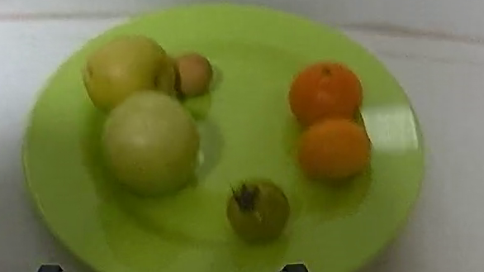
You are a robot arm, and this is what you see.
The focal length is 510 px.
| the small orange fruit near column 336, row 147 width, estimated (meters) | 0.04 |
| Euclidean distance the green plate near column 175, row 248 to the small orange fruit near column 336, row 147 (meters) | 0.09 |
